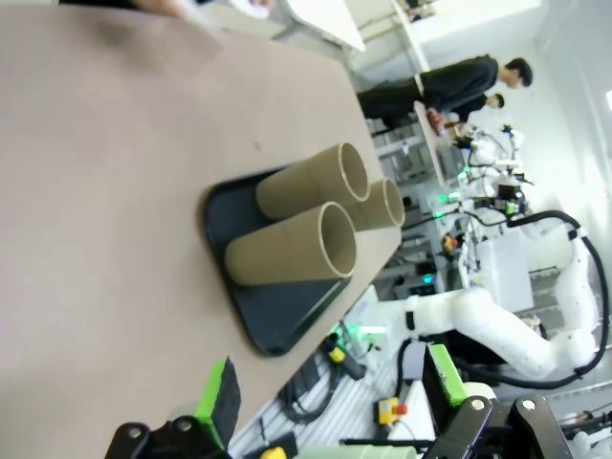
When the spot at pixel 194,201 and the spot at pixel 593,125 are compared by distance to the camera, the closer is the spot at pixel 194,201.
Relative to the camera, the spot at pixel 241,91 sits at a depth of 56.1 cm.
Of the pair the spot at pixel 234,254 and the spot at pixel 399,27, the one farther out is the spot at pixel 399,27.
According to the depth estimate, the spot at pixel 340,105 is 91.2 cm from the camera.
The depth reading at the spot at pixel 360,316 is 101.0 cm.
